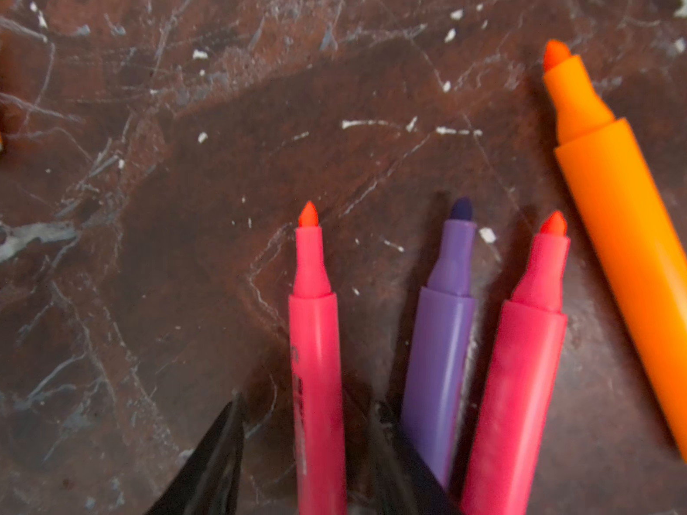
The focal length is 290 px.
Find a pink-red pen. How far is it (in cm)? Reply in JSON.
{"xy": [312, 299], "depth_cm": 8.4}
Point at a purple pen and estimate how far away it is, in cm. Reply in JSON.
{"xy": [446, 303], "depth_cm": 8.3}
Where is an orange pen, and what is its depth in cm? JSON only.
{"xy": [589, 121], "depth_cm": 7.9}
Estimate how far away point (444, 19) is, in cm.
9.1
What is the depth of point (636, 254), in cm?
7.8
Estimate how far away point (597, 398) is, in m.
0.090
